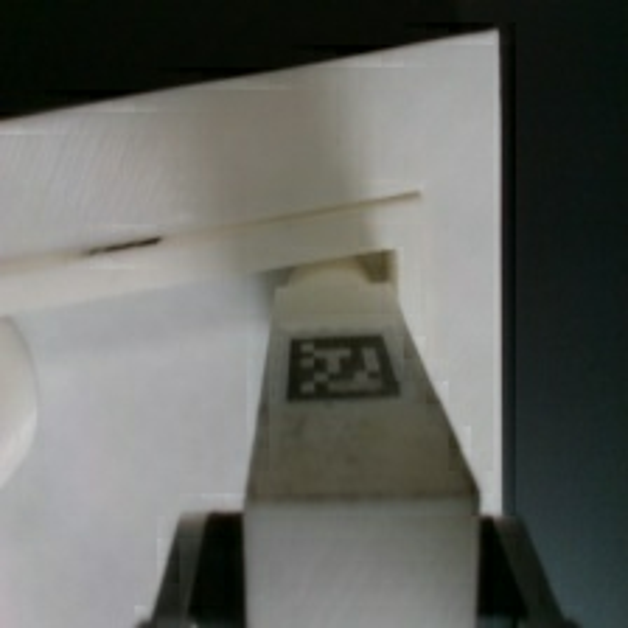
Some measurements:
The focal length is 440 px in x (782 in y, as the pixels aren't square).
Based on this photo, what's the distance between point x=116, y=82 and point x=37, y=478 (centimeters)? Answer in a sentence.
Between point x=116, y=82 and point x=37, y=478, the distance is 8.0 centimeters.
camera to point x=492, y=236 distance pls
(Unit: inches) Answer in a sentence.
Along the camera's viewing axis, point x=492, y=236 is 4.6 inches out.
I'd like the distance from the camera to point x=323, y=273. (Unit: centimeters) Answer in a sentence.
The estimated depth of point x=323, y=273 from the camera is 12.1 centimeters.
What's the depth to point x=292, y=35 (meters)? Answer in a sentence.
The estimated depth of point x=292, y=35 from the camera is 0.134 meters.
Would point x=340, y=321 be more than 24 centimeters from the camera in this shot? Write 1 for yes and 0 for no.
0
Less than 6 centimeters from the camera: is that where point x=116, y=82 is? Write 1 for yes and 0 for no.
0
